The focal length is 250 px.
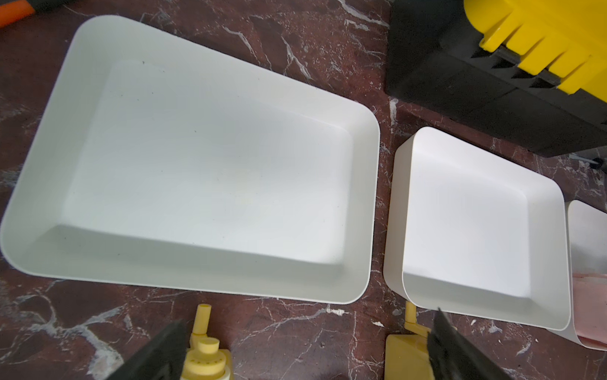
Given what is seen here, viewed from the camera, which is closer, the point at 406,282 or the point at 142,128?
the point at 142,128

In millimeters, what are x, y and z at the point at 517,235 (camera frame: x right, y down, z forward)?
(318, 64, 368)

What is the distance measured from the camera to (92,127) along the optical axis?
21.6 cm

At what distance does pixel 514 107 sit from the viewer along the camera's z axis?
30.1cm

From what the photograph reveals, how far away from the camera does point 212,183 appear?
0.787 feet

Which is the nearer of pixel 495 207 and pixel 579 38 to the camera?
pixel 579 38

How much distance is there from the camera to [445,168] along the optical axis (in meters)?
0.339

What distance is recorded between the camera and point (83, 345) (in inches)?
7.60

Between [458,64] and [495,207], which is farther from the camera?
[495,207]

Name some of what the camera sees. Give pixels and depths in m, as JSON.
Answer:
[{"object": "orange-handled screwdriver", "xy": [19, 7], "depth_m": 0.205}]

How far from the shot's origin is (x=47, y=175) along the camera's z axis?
18.3cm

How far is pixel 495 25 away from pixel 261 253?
268 millimetres

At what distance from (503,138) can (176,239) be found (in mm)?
468

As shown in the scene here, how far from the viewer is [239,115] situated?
258mm

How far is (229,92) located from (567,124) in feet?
1.351

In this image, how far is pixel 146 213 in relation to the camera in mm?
219

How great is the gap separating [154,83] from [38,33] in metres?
0.095

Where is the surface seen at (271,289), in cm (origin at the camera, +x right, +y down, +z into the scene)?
(-2.7, 7.9, 21.2)
